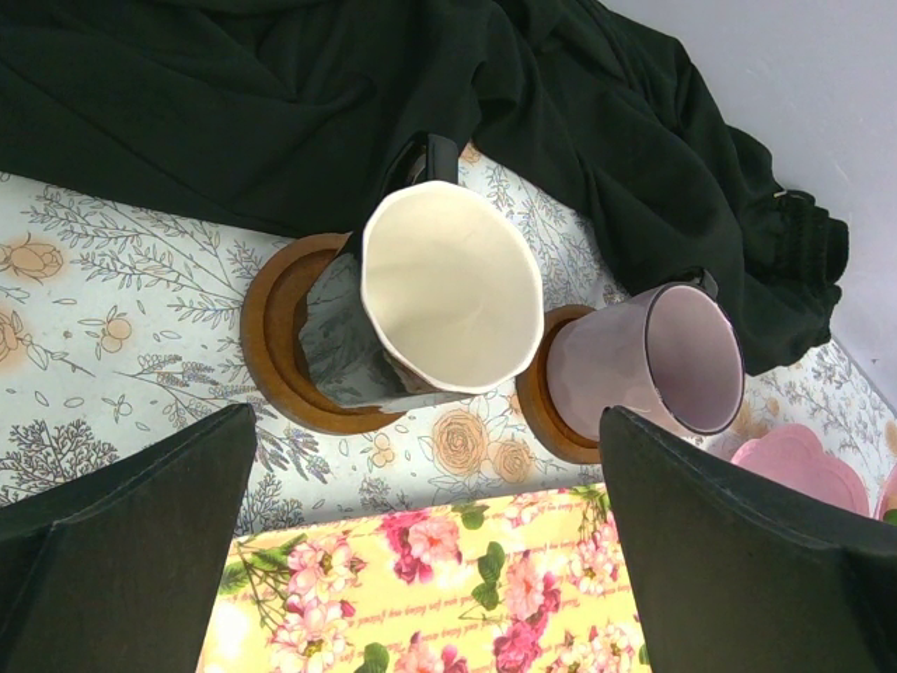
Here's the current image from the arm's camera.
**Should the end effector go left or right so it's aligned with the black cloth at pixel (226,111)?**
left

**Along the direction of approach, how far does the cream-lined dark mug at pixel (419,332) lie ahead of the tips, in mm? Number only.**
124

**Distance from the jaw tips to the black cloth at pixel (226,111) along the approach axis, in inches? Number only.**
7.6

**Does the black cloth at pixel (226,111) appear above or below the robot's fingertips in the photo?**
above

